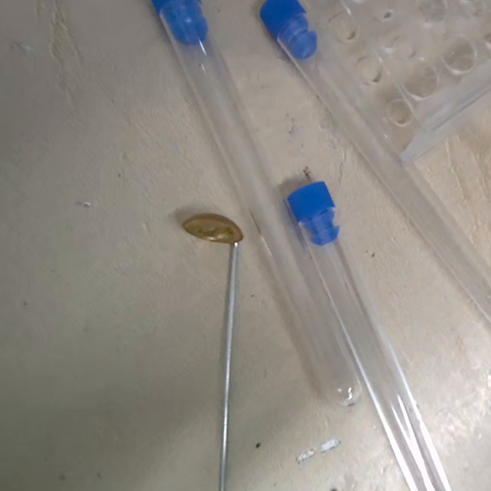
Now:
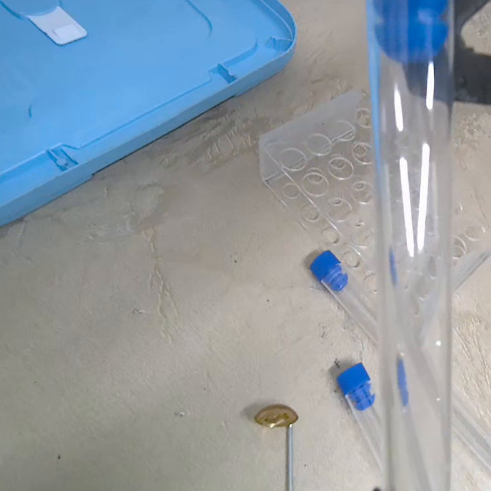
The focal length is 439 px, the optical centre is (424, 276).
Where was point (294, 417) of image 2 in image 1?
[239, 235]
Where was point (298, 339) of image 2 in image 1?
[256, 130]
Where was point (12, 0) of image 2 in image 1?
out of view
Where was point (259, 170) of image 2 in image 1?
out of view
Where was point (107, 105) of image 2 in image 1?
out of view
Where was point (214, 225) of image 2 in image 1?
out of view
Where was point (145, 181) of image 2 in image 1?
out of view
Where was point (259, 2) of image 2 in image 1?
out of view
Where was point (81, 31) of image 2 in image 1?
out of view
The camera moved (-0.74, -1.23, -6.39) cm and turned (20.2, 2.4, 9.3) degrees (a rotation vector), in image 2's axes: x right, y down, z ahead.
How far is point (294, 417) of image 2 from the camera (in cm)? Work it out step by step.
Match in image 1: (239, 235)
Lens distortion: small, but non-square pixels can throw off triangulation
Estimated depth ≈ 21.2 cm
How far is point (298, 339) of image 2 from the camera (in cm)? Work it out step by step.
Match in image 1: (256, 130)
Lens distortion: small, but non-square pixels can throw off triangulation
Estimated depth ≈ 23.7 cm
